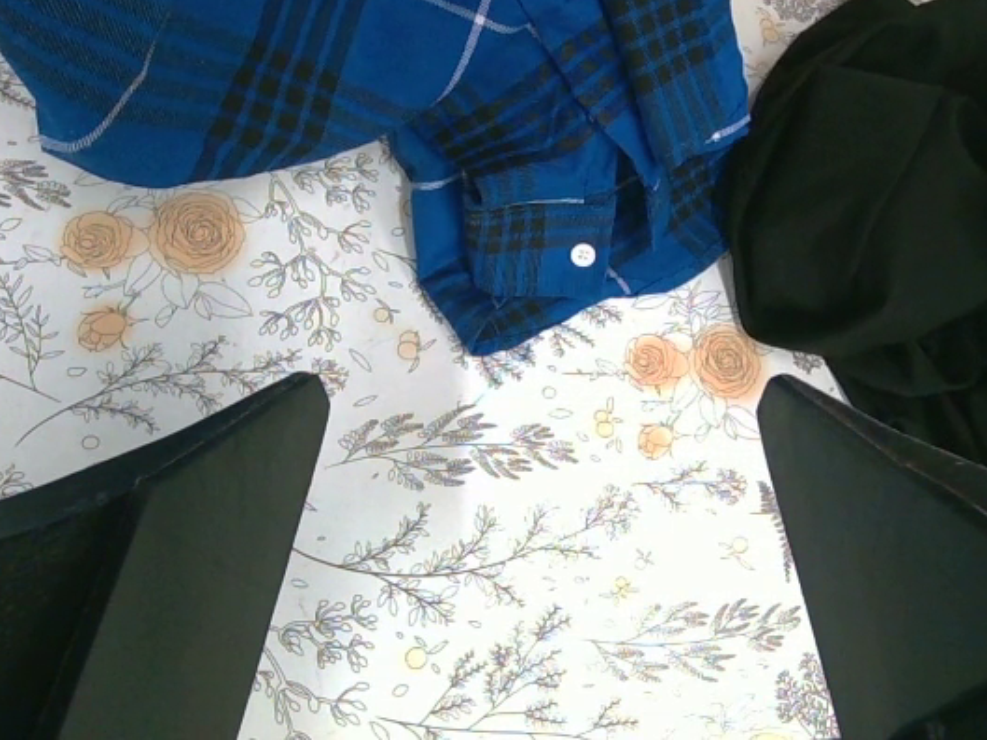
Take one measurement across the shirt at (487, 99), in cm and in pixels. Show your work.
Real span ≈ 25.5 cm
Opposite edges: (36, 99), (745, 99)
Span in the image = 745 - 36 = 709 px
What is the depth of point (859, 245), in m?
0.329
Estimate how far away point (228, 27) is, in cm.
22.3
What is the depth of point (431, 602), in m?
0.313
